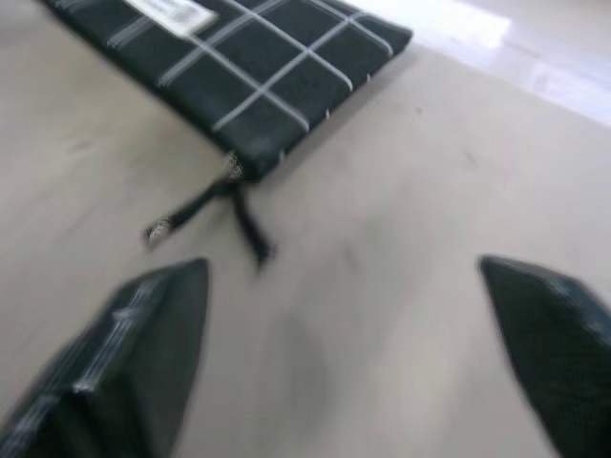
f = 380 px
Tell me whether point <176, 125> is closer to the camera than point <436, 426>. (Y/N)
N
How far away does point <564, 318> sit from the point where this was shot?
67 millimetres
Along the viewing direction, how far away is point <166, 82>?
161 millimetres
